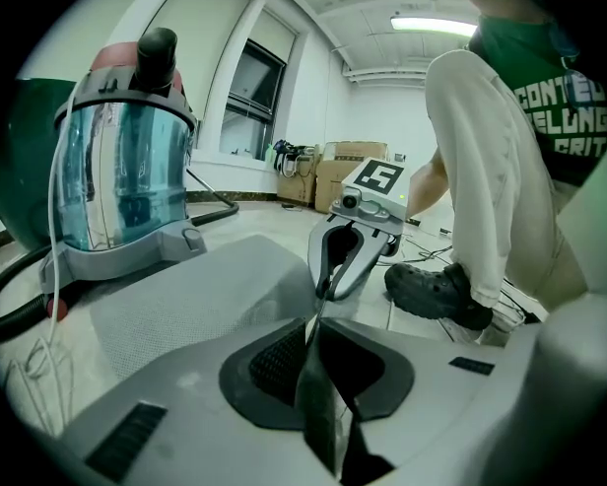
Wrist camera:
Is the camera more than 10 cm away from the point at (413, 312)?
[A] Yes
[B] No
A
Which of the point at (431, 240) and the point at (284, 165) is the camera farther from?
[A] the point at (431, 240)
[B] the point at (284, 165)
B
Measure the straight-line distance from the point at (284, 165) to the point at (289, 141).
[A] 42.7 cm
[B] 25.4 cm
A
